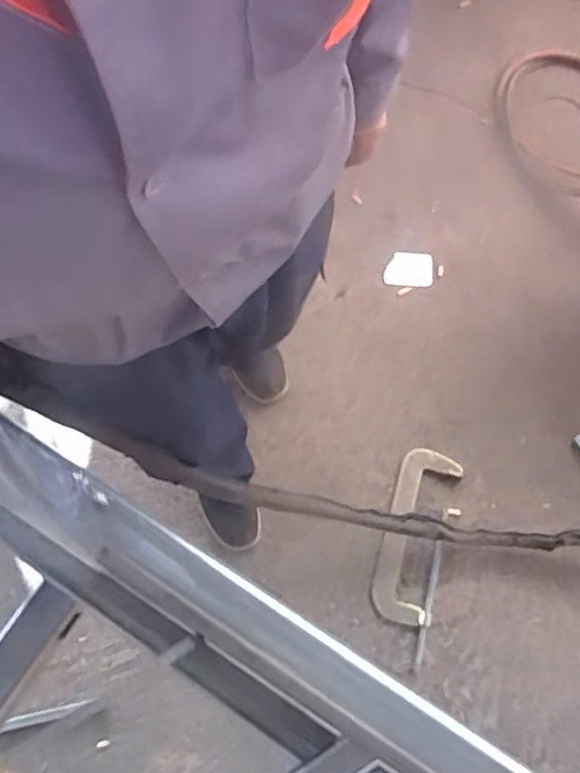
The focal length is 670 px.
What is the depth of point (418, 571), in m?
1.242
